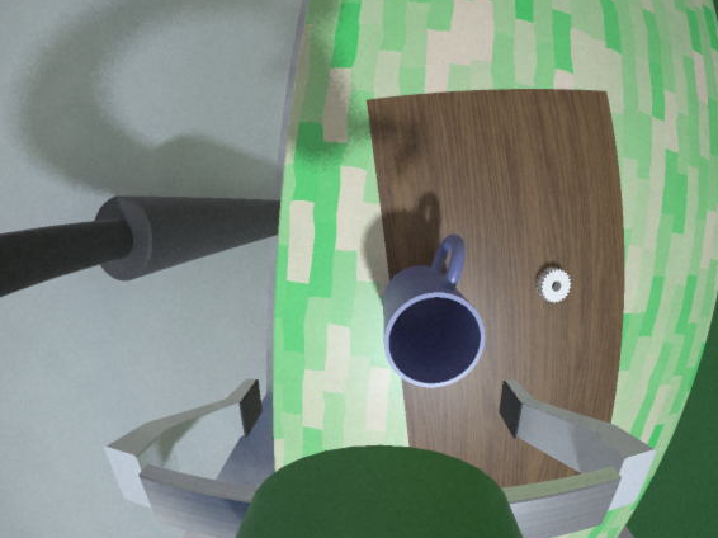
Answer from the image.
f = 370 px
Prompt: What distance separates the gear @ 548,282 from the camera?
Response: 314 mm

Prompt: Tell me how far into the scene the mug @ 433,324 sits, measured from the camera.
Response: 337 mm

Prompt: Which one is less deep in the scene, the point at 478,15 or the point at 497,454?
Response: The point at 478,15

Prompt: What distance is the point at 619,23 from the camera at?
Response: 272 mm

Prompt: how much behind the point at 315,213 is the point at 245,478
Response: 975 mm

